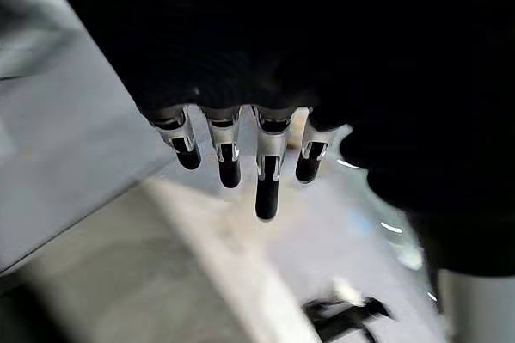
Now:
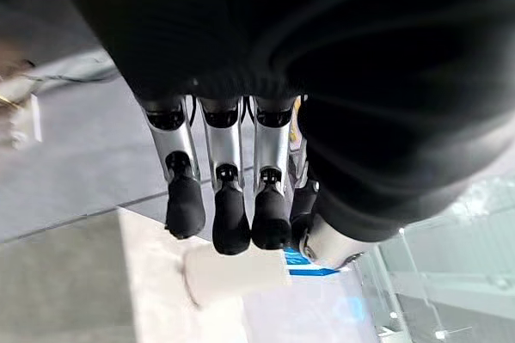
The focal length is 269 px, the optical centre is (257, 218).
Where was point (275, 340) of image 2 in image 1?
[302, 272]
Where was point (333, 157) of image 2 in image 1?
on the gripper
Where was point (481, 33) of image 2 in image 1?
on the gripper
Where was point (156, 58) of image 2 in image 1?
on the gripper
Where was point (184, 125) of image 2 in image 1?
on the gripper
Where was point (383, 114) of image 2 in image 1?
on the gripper
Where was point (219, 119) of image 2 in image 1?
on the gripper
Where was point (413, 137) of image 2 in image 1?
on the gripper
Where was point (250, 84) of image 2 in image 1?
on the gripper
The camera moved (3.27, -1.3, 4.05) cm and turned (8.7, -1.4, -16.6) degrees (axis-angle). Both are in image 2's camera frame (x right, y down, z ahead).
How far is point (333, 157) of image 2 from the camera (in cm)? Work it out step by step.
In image 1: it moves with the camera, so can't triangulate
Depth by eye ≈ 7.0 cm
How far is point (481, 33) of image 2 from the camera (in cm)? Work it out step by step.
In image 1: it moves with the camera, so can't triangulate
Depth by eye ≈ 3.7 cm
